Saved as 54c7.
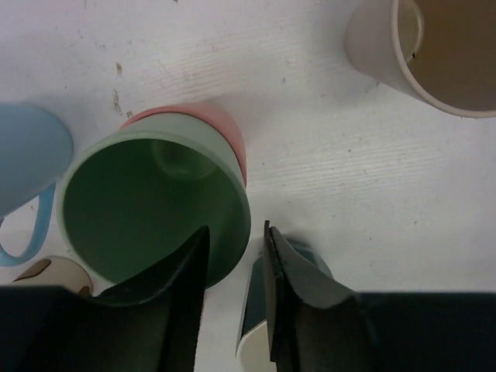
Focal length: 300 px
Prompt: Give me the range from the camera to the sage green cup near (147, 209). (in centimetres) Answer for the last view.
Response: 18.2 cm

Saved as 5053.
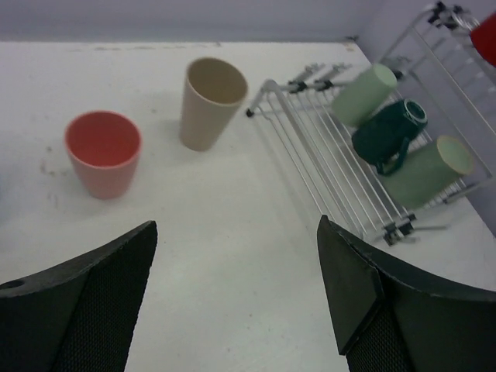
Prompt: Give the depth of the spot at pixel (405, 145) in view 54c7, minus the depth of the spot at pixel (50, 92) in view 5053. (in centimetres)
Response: -18.6 cm

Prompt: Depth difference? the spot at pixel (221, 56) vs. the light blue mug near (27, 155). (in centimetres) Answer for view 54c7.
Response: 3.3 cm

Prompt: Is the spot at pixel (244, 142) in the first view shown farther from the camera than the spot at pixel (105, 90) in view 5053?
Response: no

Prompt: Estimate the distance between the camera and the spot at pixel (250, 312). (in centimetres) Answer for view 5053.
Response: 40.7 cm

